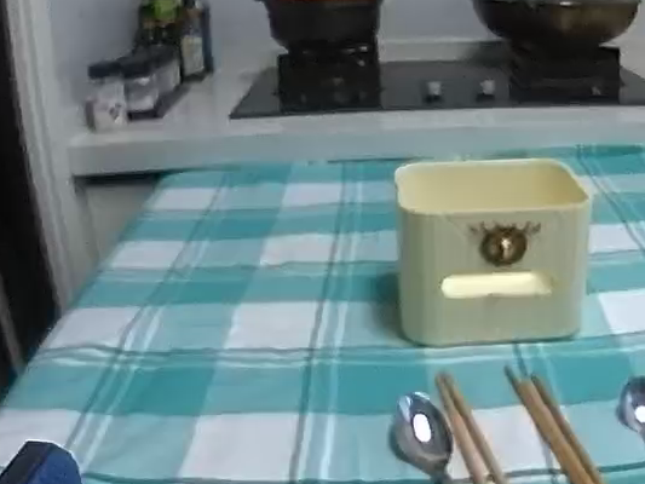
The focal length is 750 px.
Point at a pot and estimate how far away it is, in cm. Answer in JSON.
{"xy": [324, 13], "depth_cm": 123.9}
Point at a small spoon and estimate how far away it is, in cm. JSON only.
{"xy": [419, 433], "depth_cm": 49.6}
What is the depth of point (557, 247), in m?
0.60
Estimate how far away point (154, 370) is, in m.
0.60
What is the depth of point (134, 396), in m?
0.57
